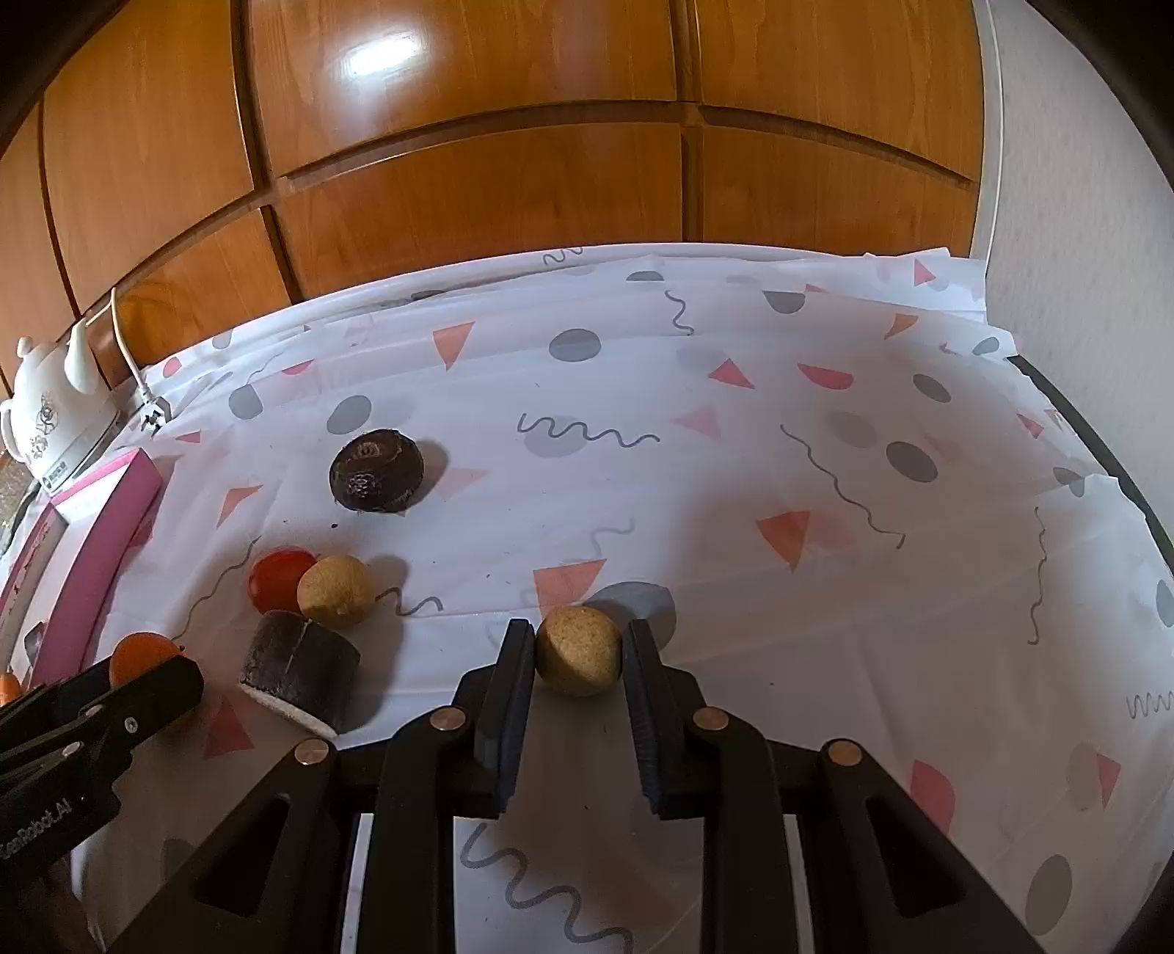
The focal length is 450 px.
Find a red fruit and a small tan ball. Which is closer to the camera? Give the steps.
Red fruit: at (275, 574), depth ≈ 13.6 cm
Small tan ball: at (577, 650), depth ≈ 11.0 cm
Depths: 11.0 < 13.6
Closer to the camera: small tan ball
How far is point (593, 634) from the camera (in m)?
0.11
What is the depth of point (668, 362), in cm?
23.8
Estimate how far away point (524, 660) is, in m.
0.10
